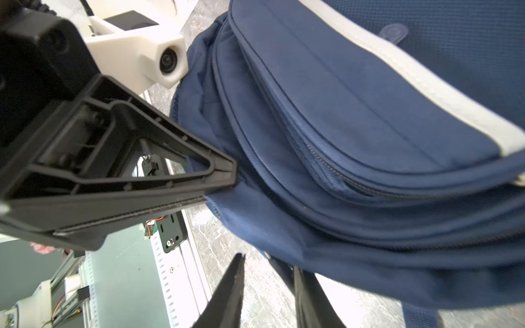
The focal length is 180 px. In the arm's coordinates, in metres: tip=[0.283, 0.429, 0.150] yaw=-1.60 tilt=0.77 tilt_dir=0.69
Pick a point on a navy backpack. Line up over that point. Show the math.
Navy backpack: pixel (361, 101)
Spot straight below the gripper: (270, 262)
Offset right in the picture: about 0.046 m
Offset up in the picture: about 0.077 m
Picture right, in the arm's axes = (cos(yaw), sin(yaw)) = (cos(-1.60), sin(-1.60)) = (-0.029, -1.000)
Picture up, in the arm's axes = (-sin(yaw), cos(yaw)) = (1.000, -0.029)
Move = offset right * picture right + offset up * picture up = 0.046 * (-0.029, -1.000) + 0.077 * (1.000, -0.029) = (0.076, -0.048) m
Goal = tip + move = (0.283, 0.429) + (0.076, -0.048) = (0.359, 0.381) m
Length of the move = sqrt(0.076^2 + (-0.048)^2) = 0.090 m
Lined up before the move (within 0.02 m)? 0.090 >= 0.02, so no
